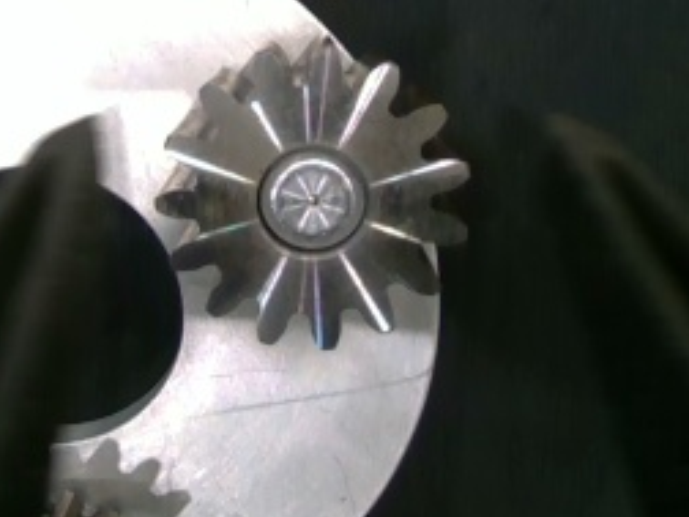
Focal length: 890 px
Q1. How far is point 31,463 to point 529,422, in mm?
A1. 108 mm

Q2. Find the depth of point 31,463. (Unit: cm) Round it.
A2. 8 cm

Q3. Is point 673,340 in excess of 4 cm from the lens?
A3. yep

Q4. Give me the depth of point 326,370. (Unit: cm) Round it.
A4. 15 cm

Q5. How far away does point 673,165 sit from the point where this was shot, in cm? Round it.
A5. 15 cm

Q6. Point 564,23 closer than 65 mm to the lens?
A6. nope

